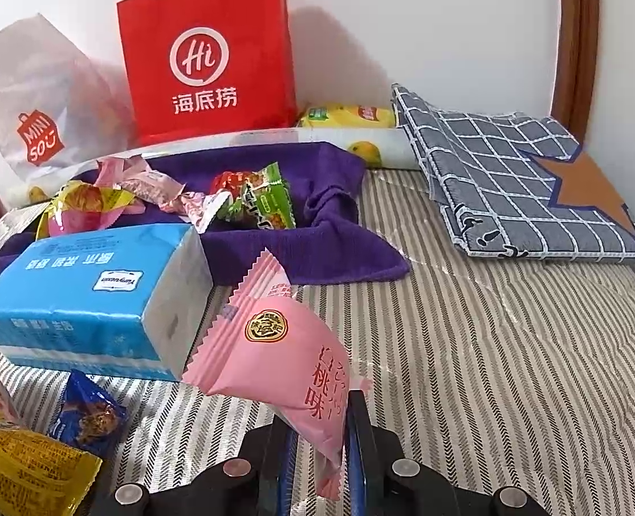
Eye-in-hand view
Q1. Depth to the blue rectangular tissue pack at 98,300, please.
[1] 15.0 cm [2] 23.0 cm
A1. [1] 15.0 cm

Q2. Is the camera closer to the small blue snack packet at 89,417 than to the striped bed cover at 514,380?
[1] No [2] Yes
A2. [2] Yes

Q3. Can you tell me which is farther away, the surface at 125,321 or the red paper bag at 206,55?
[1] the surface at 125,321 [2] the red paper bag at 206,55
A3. [2] the red paper bag at 206,55

